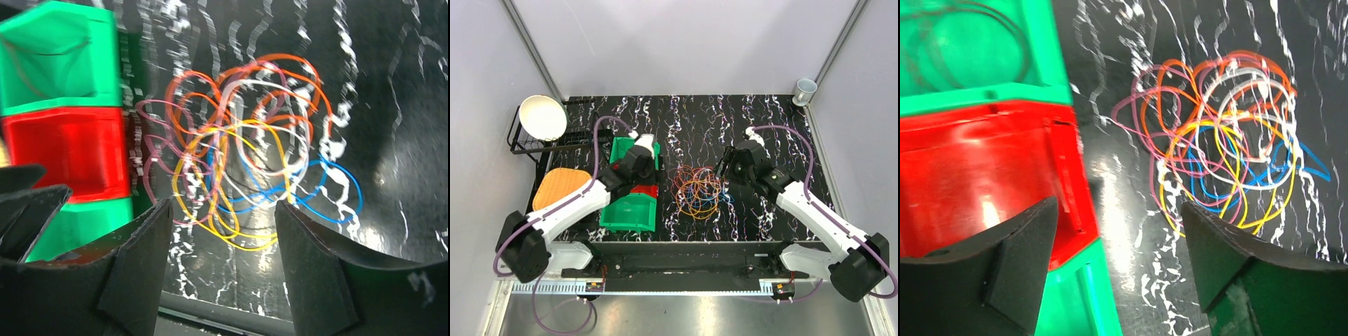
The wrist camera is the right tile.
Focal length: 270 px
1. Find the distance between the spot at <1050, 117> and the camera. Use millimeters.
216
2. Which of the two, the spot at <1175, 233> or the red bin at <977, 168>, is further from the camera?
spot at <1175, 233>
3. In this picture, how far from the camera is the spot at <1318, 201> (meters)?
0.35
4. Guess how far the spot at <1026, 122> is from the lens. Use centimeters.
22
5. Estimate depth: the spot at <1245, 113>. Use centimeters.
32
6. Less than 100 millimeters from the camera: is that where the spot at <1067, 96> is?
nope
